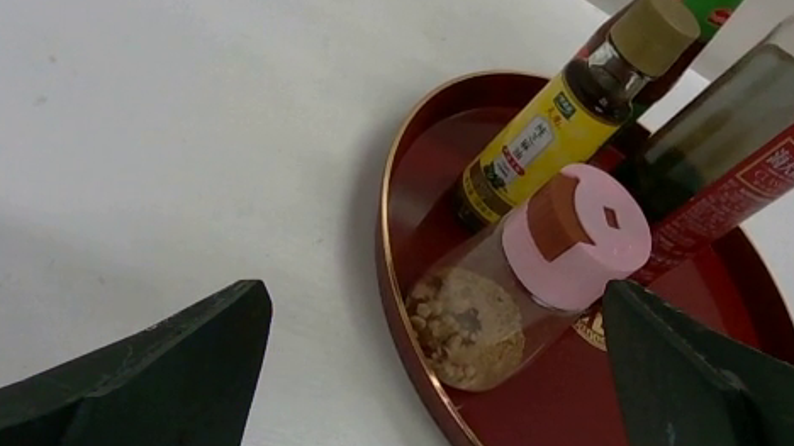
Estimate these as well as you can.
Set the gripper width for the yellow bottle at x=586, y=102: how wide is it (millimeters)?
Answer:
The yellow bottle at x=586, y=102: about 38 mm.
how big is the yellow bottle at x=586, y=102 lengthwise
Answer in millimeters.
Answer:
My estimate is 148 mm.
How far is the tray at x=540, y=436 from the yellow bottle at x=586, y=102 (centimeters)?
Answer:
Estimated: 15.5 cm.
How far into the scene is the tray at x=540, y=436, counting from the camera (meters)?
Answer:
Roughly 0.310 m.
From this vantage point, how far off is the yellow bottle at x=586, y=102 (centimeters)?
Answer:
It's 28.8 cm away.
